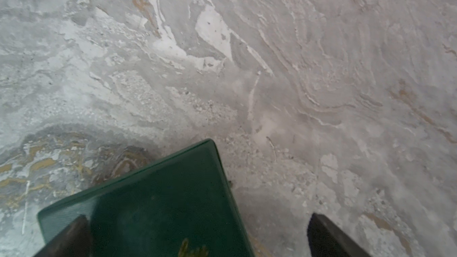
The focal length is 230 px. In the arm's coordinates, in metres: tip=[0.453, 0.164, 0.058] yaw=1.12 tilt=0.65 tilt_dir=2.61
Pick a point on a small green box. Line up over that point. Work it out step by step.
Small green box: pixel (172, 251)
Spot straight below the gripper: (203, 221)
Error right in the picture ≈ -0.013 m
Error up in the picture ≈ -0.012 m
Picture right, in the arm's axes = (cos(yaw), sin(yaw)) = (cos(1.12), sin(1.12)) = (0.436, 0.900)
Picture up, in the arm's axes = (-sin(yaw), cos(yaw)) = (-0.900, 0.436)
Move = error right × picture right + error up × picture up = -0.013 × (0.436, 0.900) + (-0.012) × (-0.900, 0.436) = (0.005, -0.017) m
Goal = tip + move = (0.453, 0.164) + (0.005, -0.017) = (0.458, 0.147) m
Length of the move = √(0.005² + (-0.017)²) = 0.018 m
Lined up to begin with (within 0.02 m)? 0.018 < 0.02, so yes
